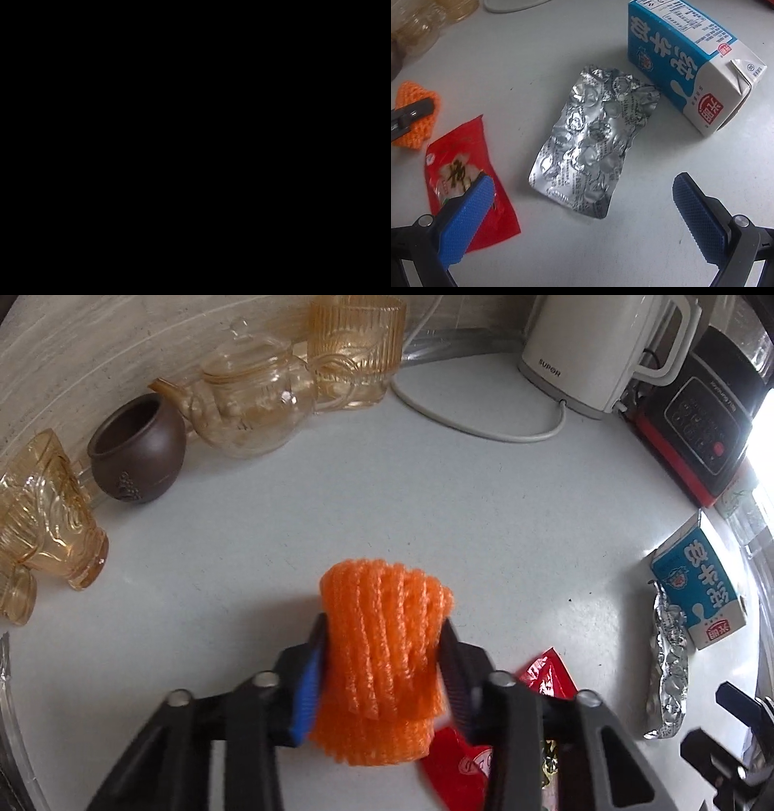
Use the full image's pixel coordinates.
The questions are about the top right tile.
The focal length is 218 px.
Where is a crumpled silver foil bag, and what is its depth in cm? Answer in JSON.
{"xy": [594, 139], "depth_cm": 16.6}
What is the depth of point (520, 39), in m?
0.24
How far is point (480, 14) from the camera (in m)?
0.30
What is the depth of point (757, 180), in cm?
12.5
